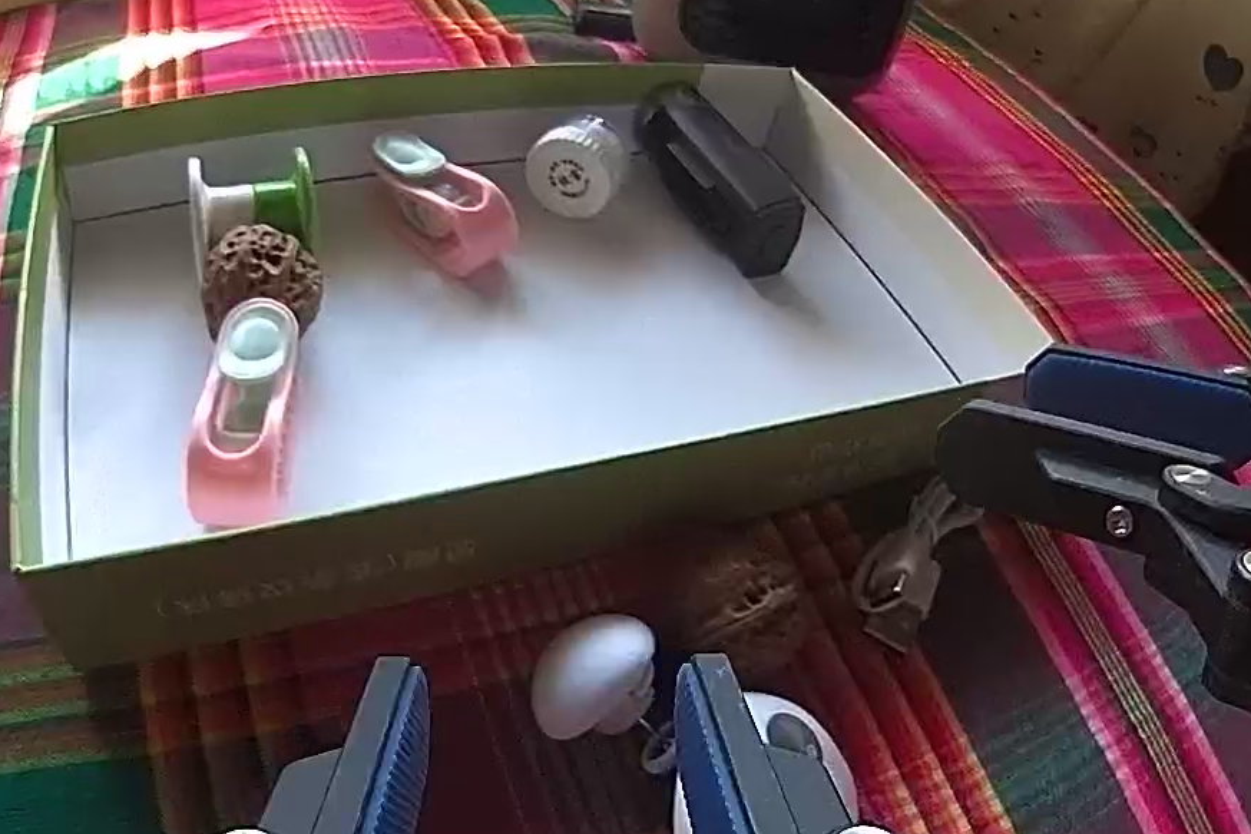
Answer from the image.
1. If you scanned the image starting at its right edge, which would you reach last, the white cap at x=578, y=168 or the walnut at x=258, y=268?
The walnut.
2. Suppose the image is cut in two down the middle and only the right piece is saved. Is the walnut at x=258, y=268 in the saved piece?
No.
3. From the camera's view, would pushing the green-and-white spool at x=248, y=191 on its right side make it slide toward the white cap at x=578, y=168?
No.
